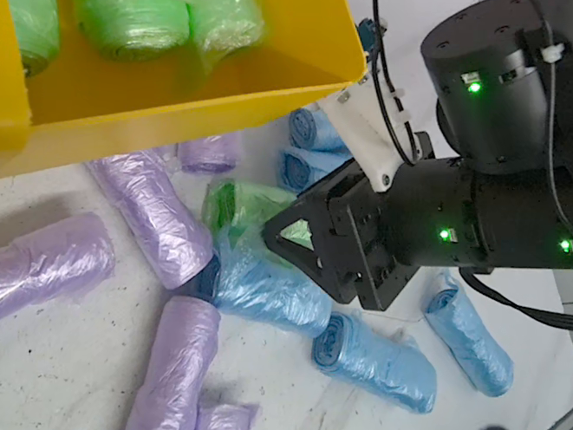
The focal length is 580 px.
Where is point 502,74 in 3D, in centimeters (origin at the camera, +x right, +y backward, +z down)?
(8.9, -24.0, -5.6)

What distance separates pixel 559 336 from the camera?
733mm

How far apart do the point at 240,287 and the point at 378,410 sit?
19.8 centimetres

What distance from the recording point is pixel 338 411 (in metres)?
0.477

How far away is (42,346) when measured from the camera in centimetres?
33.3

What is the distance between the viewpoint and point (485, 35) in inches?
9.56

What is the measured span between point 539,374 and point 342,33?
0.574 m

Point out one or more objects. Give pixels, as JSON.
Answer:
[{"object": "drawer", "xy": [170, 110]}]

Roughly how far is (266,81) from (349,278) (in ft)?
0.439

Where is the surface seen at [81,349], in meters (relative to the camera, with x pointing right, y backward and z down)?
(-0.119, -0.347, 0.071)

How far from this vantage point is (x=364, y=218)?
32.6 centimetres

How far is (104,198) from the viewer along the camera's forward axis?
36.7 cm

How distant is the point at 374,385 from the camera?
47.0cm

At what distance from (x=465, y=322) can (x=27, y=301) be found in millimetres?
383

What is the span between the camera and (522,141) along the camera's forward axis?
0.831ft
